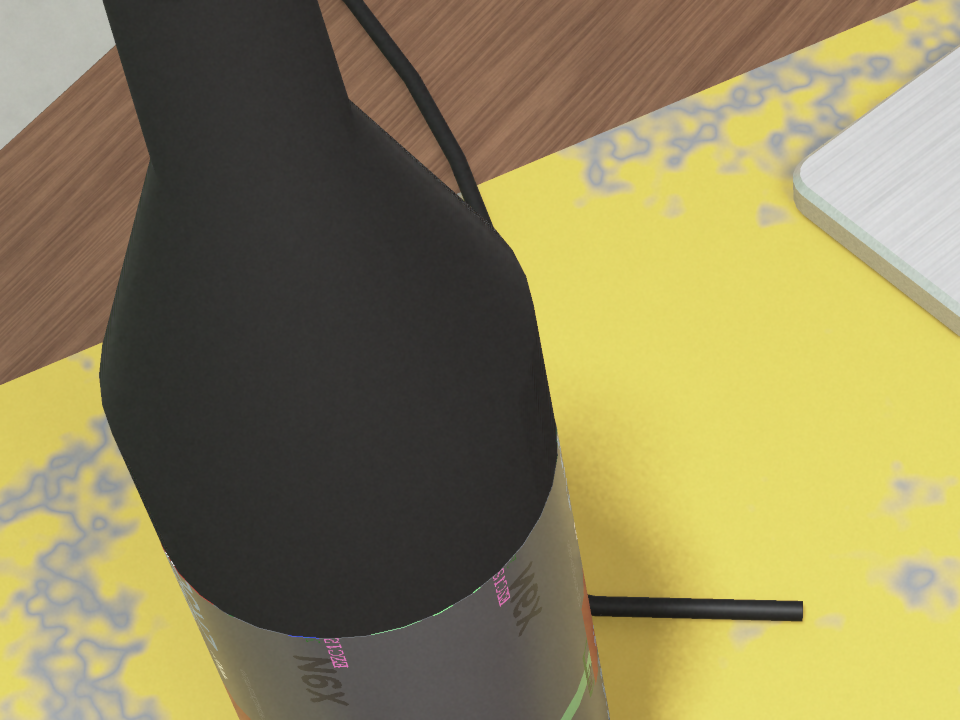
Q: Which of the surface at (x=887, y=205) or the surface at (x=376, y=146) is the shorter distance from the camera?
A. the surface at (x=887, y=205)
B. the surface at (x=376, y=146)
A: B
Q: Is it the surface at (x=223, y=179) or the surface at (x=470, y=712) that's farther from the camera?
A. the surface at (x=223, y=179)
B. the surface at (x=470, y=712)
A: B
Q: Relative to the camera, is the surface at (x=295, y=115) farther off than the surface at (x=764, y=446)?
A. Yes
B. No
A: B
